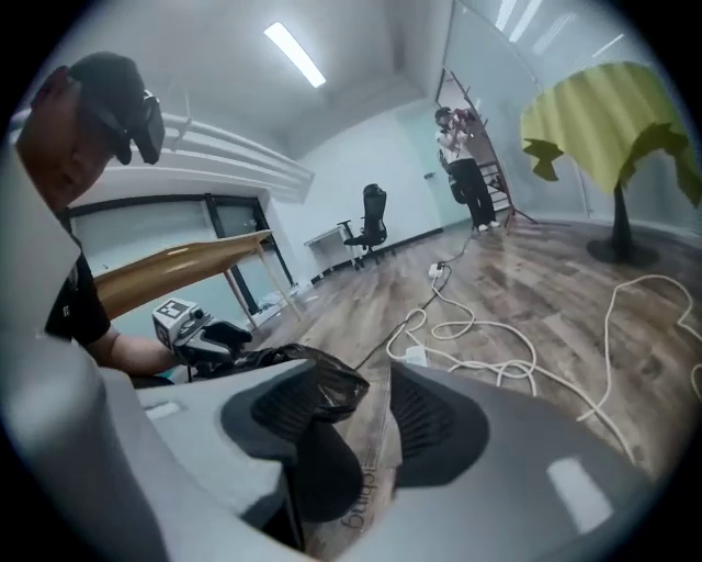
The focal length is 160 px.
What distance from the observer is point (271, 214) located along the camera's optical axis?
2561mm

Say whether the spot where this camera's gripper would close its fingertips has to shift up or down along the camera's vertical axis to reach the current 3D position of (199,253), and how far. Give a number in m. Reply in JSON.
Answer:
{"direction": "up", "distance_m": 0.204}

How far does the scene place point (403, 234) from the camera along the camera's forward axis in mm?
3062

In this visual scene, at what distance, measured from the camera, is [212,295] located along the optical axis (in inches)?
64.07

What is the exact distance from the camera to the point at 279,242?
8.755ft

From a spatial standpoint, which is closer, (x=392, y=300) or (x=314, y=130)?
(x=392, y=300)

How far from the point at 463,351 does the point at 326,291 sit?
173.2 centimetres

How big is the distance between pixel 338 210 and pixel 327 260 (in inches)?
44.41

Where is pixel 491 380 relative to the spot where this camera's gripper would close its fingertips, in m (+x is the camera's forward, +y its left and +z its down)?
(0.182, -0.343, 0.189)

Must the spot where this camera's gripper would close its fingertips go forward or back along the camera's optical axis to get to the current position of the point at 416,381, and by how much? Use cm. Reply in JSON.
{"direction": "back", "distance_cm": 3.3}

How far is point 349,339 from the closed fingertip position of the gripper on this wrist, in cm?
69.4

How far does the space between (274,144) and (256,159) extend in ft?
4.992

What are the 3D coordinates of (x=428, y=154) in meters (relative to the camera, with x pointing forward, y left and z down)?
(2.436, -1.394, -2.303)

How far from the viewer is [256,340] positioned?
1242 millimetres

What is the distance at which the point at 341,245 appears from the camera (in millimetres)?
3507

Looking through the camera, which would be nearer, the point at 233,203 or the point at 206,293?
the point at 206,293

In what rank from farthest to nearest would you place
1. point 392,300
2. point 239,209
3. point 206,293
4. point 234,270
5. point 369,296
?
point 239,209 → point 234,270 → point 206,293 → point 369,296 → point 392,300

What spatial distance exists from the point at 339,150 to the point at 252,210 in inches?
81.07

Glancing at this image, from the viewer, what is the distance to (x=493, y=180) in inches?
96.40

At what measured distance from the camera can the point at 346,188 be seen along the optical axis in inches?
119.70

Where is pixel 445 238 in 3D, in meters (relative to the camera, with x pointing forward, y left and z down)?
(2.144, -1.341, -0.589)

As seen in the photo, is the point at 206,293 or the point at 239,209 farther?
the point at 239,209

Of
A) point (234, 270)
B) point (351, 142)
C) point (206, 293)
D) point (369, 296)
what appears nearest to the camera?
point (369, 296)

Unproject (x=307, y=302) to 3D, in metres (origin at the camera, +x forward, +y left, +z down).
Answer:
(1.851, 0.512, 0.260)

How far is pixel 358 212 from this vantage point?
3.127 meters

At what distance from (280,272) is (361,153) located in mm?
2743

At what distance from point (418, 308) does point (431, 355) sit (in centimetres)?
32.8
